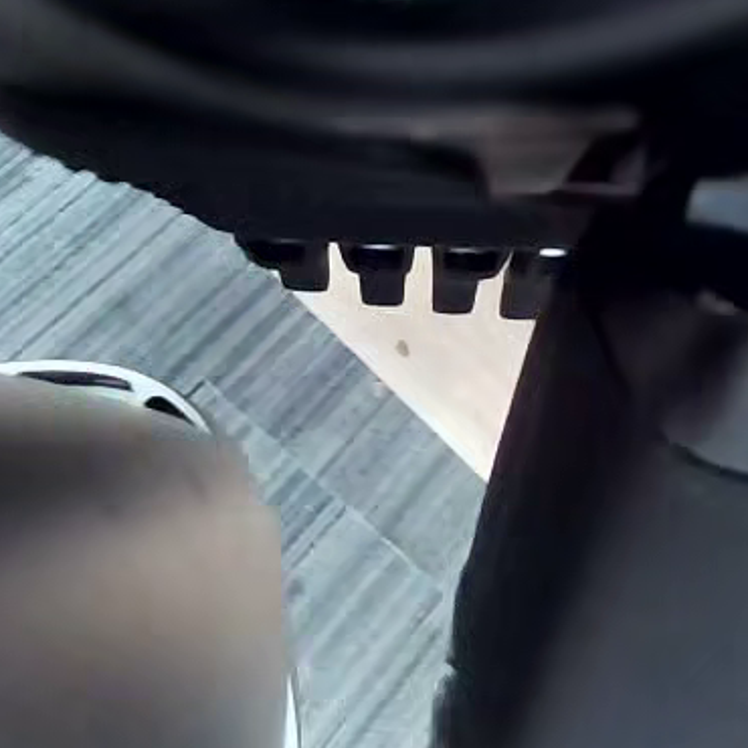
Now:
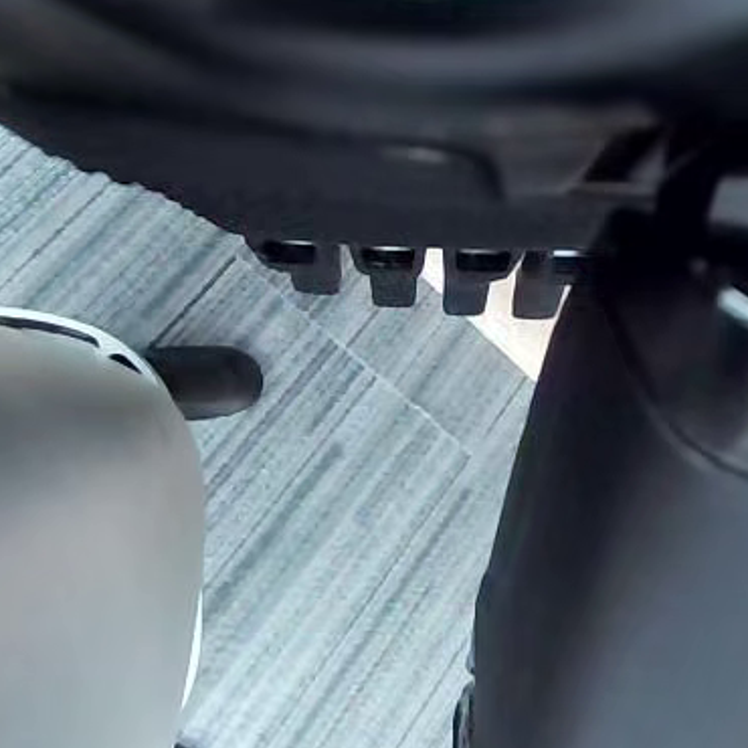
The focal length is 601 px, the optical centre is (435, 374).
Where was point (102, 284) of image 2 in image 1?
hidden
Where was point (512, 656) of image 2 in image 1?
on the gripper
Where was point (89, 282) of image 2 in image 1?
hidden
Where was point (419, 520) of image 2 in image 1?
[382, 664]
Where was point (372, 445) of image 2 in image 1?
[337, 582]
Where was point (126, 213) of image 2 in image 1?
[91, 334]
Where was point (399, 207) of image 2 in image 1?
on the gripper
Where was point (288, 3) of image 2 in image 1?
on the gripper
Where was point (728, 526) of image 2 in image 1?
moved
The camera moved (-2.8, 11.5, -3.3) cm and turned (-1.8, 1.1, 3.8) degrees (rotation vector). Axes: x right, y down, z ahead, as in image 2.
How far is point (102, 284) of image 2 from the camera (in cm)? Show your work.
In image 1: hidden, so can't triangulate
Depth ≈ 53.7 cm
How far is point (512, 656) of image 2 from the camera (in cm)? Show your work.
In image 1: it moves with the camera, so can't triangulate
Depth ≈ 6.1 cm
